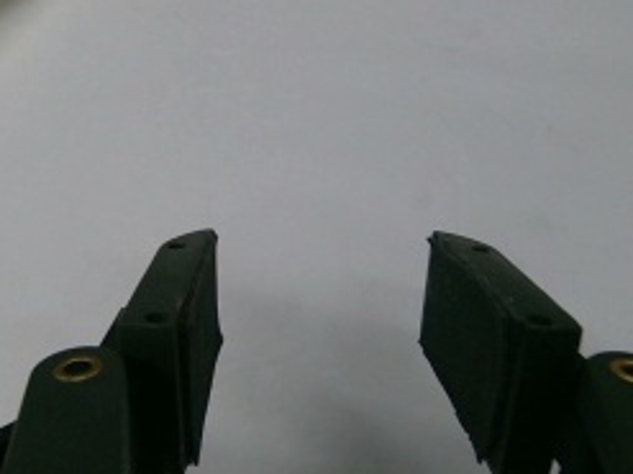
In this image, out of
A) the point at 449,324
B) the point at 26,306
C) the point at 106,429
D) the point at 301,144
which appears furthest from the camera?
the point at 301,144

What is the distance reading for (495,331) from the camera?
7.8cm

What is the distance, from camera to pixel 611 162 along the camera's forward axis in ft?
0.594

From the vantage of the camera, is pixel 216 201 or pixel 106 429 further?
pixel 216 201

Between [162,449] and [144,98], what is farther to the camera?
[144,98]

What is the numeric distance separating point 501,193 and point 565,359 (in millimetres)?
107

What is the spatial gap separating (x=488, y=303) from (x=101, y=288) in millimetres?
115

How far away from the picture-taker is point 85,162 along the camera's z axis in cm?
18.8

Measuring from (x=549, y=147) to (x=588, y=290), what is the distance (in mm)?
55

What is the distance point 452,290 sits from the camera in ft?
0.301

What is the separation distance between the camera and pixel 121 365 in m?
0.068

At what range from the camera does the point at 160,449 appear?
73 millimetres

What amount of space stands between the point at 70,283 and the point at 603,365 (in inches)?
5.42

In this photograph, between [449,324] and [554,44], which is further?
[554,44]

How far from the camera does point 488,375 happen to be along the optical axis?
8.0 centimetres

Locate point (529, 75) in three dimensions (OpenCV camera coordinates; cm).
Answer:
(7.6, -5.8, 20.9)

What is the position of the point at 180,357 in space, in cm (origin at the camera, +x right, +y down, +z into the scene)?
(-1.8, 1.6, 7.3)

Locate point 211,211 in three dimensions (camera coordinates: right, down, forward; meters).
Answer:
(-0.033, -0.008, 0.173)

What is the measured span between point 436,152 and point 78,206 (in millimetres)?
118

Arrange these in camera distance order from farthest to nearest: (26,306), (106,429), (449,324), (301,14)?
(301,14), (26,306), (449,324), (106,429)

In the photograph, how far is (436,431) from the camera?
0.426ft

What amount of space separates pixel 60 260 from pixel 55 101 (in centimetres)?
7.8

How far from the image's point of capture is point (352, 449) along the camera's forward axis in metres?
0.127
